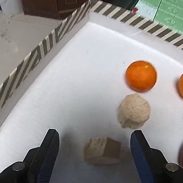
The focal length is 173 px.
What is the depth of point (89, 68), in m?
0.188
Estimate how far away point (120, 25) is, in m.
0.215
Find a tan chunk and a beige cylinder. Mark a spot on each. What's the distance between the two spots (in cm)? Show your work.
Tan chunk: pixel (102, 154), depth ≈ 11.5 cm
Beige cylinder: pixel (134, 110), depth ≈ 14.5 cm
Difference in the image plane ≈ 4.0 cm
Depth difference = 14.5 − 11.5 = 3.0 cm
Total distance = √(difference in the image plane² + depth difference²) = √(4.0² + 3.0²) = 5.0 cm
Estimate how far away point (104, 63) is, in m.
0.194
